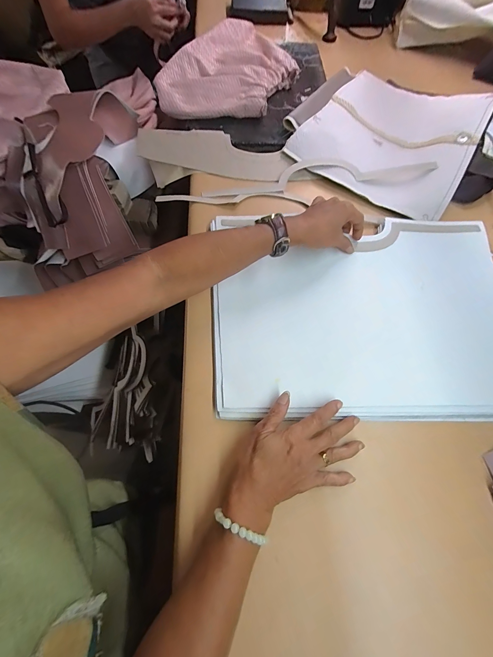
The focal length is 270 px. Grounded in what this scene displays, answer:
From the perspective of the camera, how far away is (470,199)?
48.6 cm

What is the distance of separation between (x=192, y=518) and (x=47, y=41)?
1775 mm

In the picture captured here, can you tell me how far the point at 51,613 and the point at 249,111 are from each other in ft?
2.35

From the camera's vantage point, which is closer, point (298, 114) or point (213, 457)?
point (213, 457)

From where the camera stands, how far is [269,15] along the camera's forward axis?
74.3cm

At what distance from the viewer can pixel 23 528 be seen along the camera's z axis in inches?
6.45

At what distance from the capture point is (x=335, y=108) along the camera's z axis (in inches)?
21.50

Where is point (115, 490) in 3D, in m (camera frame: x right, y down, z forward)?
(-0.194, 0.240, 0.400)

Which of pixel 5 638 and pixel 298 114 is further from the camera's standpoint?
pixel 298 114

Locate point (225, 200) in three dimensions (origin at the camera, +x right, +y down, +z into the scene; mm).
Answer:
(-37, -222, 469)

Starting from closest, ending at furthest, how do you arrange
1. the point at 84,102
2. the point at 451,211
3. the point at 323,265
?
the point at 323,265, the point at 451,211, the point at 84,102

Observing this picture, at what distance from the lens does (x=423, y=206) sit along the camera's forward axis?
0.47 m

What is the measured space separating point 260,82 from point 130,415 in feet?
2.57

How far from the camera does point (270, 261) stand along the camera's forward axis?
0.40 m

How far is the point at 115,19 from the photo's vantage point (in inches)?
28.95

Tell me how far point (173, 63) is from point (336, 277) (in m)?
0.56

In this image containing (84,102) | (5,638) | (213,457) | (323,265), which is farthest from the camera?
(84,102)

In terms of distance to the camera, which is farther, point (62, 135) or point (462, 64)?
point (462, 64)

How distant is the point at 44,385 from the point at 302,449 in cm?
68.2

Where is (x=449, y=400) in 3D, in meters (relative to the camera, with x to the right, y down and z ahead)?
(0.252, 0.089, 0.337)

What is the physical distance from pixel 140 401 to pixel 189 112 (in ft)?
2.11

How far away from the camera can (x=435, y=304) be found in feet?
1.31

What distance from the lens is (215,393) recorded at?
1.093 ft
